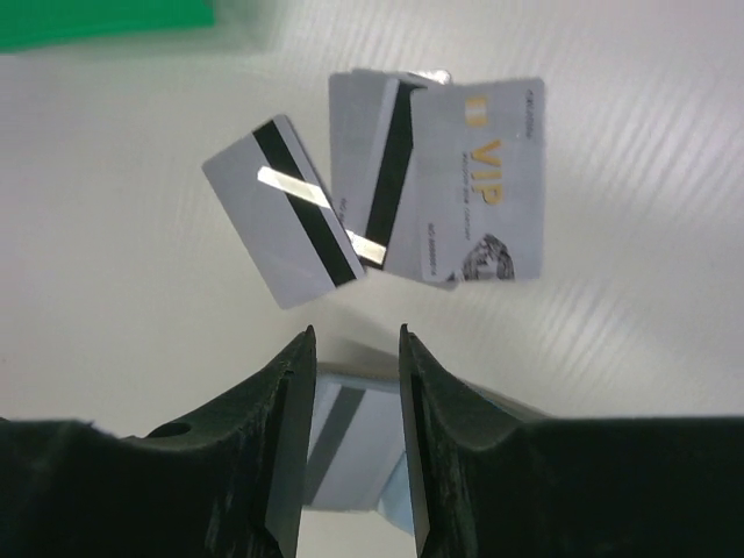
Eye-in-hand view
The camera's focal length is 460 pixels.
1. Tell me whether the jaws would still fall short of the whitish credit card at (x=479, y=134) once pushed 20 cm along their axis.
no
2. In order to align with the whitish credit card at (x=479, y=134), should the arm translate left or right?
right
